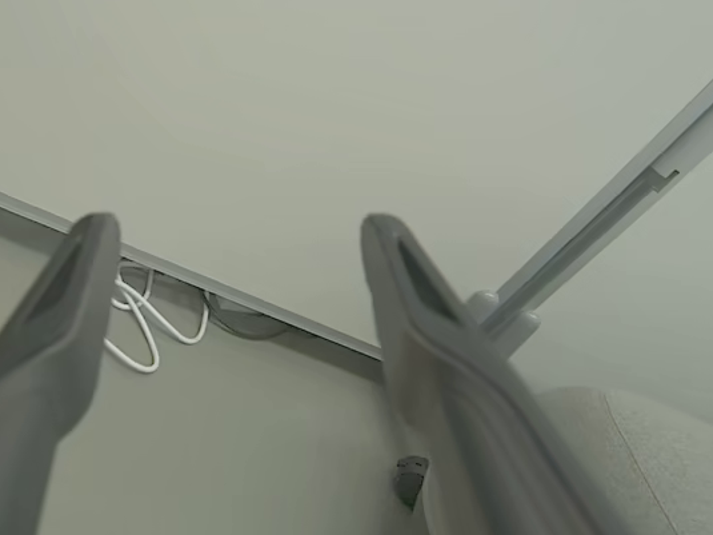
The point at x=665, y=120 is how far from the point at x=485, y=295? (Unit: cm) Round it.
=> 31
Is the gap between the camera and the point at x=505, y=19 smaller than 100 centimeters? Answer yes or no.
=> Yes
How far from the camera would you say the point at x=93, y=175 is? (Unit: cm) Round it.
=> 73
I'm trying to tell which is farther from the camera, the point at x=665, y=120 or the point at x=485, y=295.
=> point at x=485, y=295
